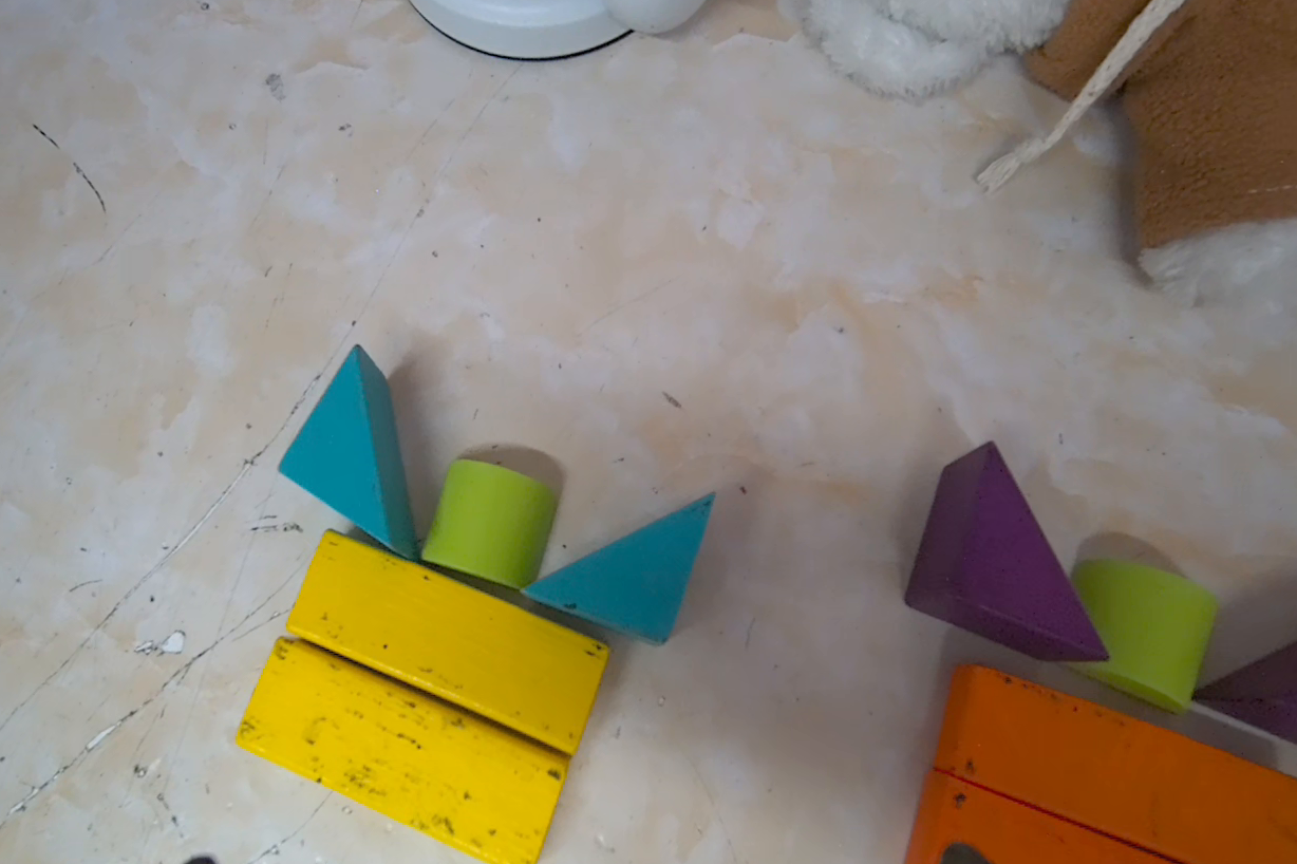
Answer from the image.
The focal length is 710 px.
Which side of the image would the yellow bar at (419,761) move toward on its way to the purple triangle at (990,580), the left or the right?
=> right
With respect to the picture, does the purple triangle head down or up to reach the yellow bar?
=> down
